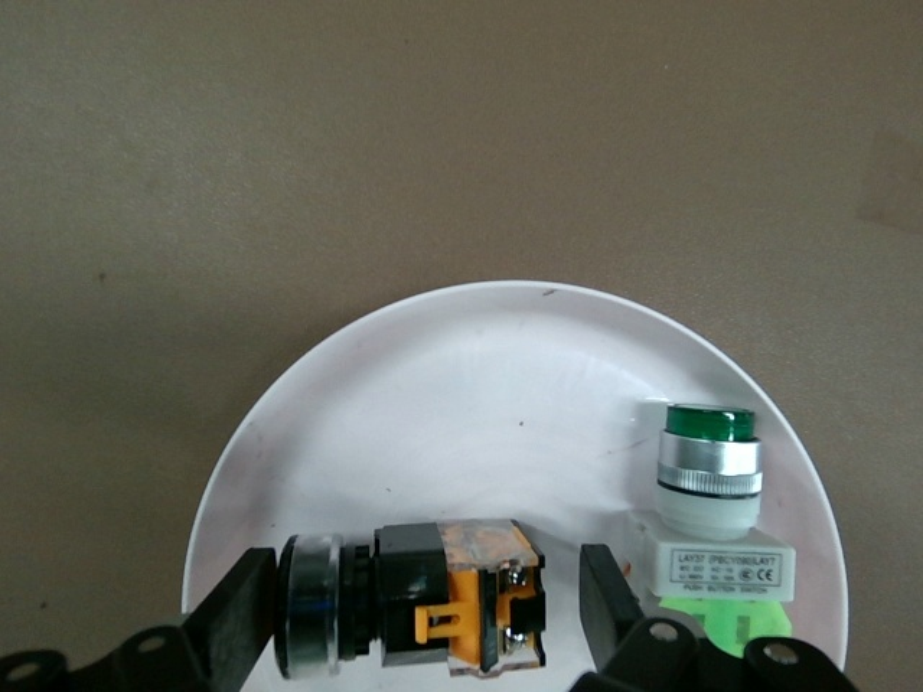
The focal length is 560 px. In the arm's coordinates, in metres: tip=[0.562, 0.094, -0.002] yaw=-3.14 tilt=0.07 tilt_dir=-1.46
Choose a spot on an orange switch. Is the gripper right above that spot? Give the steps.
Orange switch: at (433, 599)
Going straight down, the gripper lands at: (430, 563)
Offset right in the image ≈ 0.003 m
Offset up in the image ≈ 0.002 m
Image right, in the arm's axes = (cos(yaw), sin(yaw)) = (cos(-3.14), sin(-3.14)) = (-1.000, -0.002)
Image up, in the arm's axes = (-sin(yaw), cos(yaw)) = (0.002, -1.000)
Move = offset right · image right + offset up · image up = 0.003 · (-1.000, -0.002) + 0.002 · (0.002, -1.000) = (-0.003, -0.002) m
Goal = tip + move = (0.562, 0.094) + (-0.003, -0.002) = (0.559, 0.092) m
Distance to move = √((-0.003)² + (-0.002)²) = 0.004 m
Lined up (within 0.02 m)? 0.004 < 0.02, so yes
